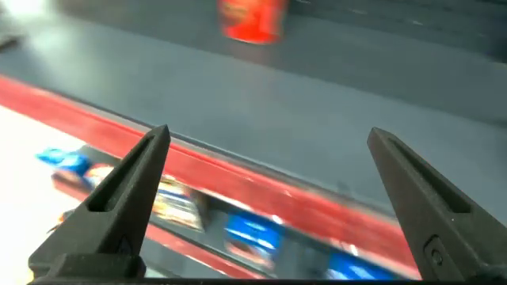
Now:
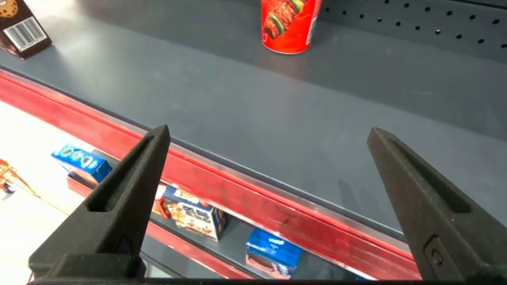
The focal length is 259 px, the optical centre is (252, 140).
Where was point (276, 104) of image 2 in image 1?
[241, 89]
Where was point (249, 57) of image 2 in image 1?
[218, 47]
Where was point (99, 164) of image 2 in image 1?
[81, 161]
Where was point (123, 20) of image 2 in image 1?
[95, 16]
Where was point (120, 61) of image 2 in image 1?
[91, 55]
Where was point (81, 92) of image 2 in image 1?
[52, 85]
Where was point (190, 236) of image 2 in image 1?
[176, 228]
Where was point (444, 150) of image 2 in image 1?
[396, 126]
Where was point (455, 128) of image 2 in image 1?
[408, 106]
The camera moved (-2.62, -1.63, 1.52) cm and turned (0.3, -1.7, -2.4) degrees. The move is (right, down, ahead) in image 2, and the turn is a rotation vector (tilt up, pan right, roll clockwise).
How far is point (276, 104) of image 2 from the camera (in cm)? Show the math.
Same point in image 1: (241, 89)
Lens distortion: small
With the camera's turn undone = (241, 89) rotated by (-0.3, 1.7, 2.4) degrees = (251, 90)
Parallax in x = 251 − 276 = -25 px
Pixels from centre = 251 − 252 = -1 px
Depth = (focal length × move right − pixels from centre × move ahead) ÷ parallax = (259 × (-2.62) − (-1) × 1.52) ÷ (-25) = (-678.58 − (-1.52)) ÷ (-25) = -677.06 ÷ (-25) = 27.1 cm
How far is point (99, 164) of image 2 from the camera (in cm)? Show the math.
Same point in image 1: (81, 161)
Lens distortion: small
With the camera's turn undone = (81, 161) rotated by (-0.3, 1.7, 2.4) degrees = (91, 155)
Parallax in y = 155 − 164 = -9 px, too small to triangulate
Depth ≈ 57.2 cm
